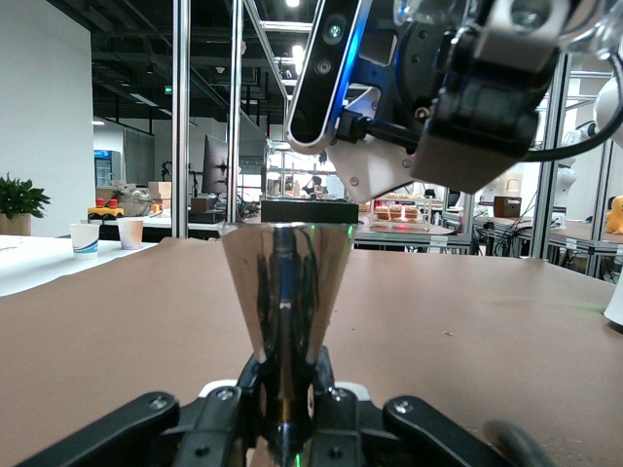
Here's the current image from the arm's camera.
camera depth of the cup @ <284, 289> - 10.8 cm
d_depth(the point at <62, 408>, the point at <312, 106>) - 11.4 cm
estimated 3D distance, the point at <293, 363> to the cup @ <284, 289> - 2.7 cm
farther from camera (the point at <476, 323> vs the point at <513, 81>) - the point at <476, 323>
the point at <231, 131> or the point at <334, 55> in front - the point at <334, 55>
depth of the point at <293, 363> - 11.8 cm
